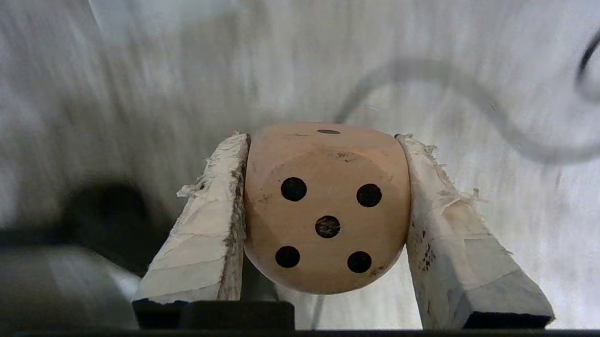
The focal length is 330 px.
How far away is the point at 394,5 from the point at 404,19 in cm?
2.4

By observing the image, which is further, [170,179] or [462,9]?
[170,179]

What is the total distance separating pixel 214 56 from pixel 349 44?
0.652 feet

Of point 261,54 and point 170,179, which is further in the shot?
point 170,179

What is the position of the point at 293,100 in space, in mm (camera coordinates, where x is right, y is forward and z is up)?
(-12, 497, 102)

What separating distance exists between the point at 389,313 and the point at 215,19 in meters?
0.571

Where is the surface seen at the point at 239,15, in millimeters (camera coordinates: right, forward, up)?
(-87, 466, 219)

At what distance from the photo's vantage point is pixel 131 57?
488mm

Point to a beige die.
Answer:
(325, 209)

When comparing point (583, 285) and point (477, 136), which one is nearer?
point (477, 136)

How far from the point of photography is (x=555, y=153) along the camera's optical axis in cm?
50.3

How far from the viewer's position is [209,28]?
0.473 metres

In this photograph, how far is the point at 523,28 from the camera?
457 mm

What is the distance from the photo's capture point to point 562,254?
551 mm

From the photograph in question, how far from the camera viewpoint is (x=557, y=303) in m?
0.582

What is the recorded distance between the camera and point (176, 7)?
0.465 metres

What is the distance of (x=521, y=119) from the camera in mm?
491

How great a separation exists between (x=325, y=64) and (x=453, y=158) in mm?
243
